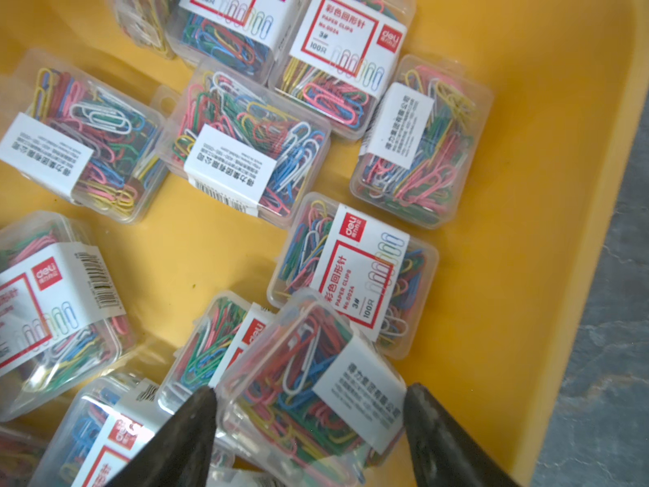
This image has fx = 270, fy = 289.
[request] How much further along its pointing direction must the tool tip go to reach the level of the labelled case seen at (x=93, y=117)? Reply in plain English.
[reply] Approximately 6.9 cm.
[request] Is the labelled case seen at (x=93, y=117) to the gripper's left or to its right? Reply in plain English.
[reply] Looks like left.
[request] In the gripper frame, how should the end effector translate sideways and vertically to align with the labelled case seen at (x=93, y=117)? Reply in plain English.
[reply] Move the gripper 9.9 cm to the left and 8.0 cm up.
